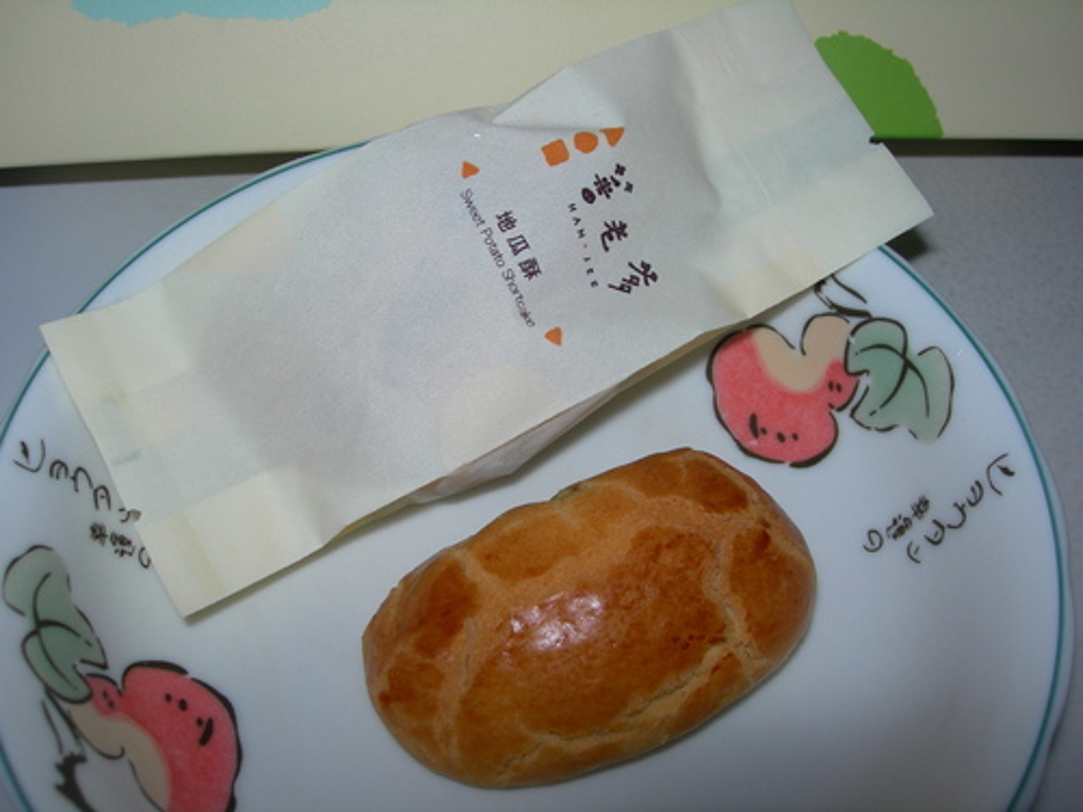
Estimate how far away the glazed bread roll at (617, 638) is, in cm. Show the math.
Edges: (375, 709), (805, 538)
True size ≈ 8.6 cm
Apparent size = √((805 − 375)² + (709 − 538)²) = 463 px
Focal length ≈ 1190 px
Depth = focal length × true size / apparent size = 1190 × 8.6 / 463 = 22.1 cm
